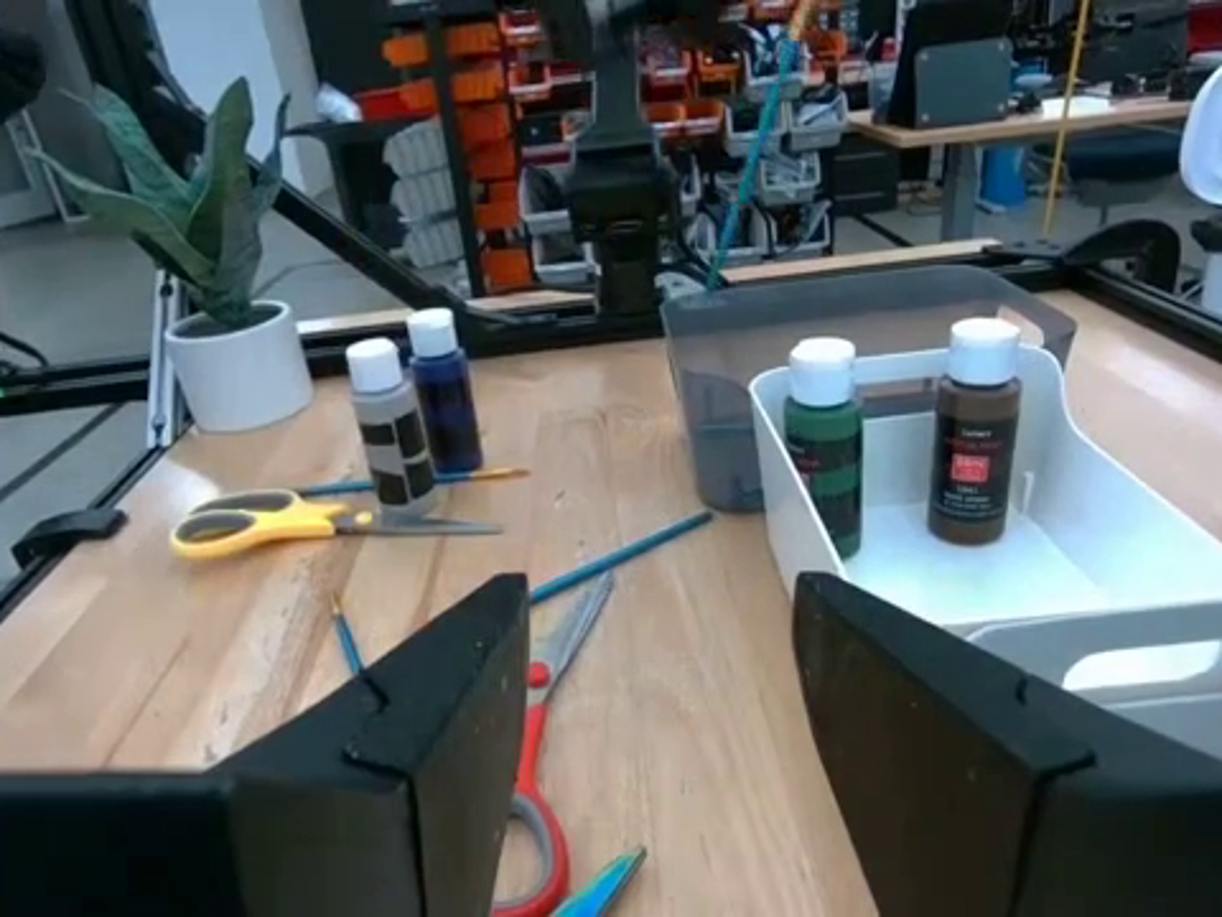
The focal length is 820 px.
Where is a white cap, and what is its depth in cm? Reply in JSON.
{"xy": [821, 357], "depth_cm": 34.8}
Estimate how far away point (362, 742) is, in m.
0.06
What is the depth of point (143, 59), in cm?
60.4
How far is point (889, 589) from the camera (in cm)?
35.8
